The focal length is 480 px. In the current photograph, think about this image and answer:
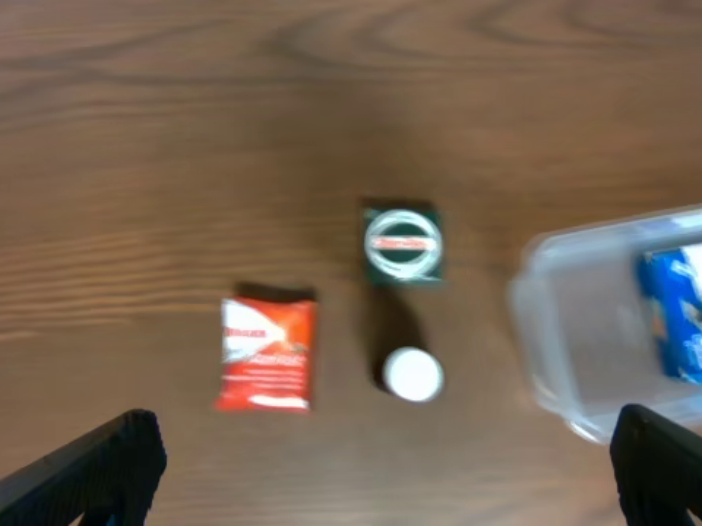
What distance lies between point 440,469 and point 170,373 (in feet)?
0.762

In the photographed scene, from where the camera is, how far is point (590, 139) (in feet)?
1.403

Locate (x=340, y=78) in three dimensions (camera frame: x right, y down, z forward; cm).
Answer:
(-1.0, -17.6, 45.3)

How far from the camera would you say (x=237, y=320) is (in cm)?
36.6

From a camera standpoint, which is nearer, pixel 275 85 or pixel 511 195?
pixel 511 195

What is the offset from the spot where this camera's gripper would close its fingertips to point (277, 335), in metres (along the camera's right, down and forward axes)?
(-0.059, 0.021, 0.268)

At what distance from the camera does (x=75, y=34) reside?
1.562 feet

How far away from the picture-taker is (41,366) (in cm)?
40.4

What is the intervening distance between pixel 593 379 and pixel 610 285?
0.082 metres

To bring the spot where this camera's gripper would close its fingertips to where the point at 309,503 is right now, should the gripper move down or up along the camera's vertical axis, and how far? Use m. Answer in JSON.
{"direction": "down", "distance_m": 0.153}

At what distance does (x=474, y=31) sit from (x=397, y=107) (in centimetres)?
11.4

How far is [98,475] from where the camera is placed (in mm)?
77

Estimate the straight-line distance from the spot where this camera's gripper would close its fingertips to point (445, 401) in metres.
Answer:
0.306

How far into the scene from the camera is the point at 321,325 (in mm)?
401

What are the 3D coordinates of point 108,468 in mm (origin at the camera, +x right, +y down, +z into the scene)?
(-40, 34, 81)

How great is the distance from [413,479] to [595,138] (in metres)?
0.343

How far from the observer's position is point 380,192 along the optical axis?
425mm

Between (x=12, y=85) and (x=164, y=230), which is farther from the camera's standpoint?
(x=12, y=85)

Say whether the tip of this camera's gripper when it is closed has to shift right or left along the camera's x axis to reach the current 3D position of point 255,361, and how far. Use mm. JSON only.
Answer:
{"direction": "left", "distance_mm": 75}

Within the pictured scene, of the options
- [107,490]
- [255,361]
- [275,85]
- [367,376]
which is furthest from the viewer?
[275,85]

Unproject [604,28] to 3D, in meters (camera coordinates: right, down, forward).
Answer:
(0.250, -0.232, 0.452)

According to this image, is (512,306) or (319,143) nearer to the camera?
(512,306)

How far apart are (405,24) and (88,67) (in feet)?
1.017

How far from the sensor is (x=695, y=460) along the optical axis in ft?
0.224

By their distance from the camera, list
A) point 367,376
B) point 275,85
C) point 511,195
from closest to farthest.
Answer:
1. point 367,376
2. point 511,195
3. point 275,85

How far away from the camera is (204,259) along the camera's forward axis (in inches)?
16.46

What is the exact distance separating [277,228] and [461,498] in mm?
268
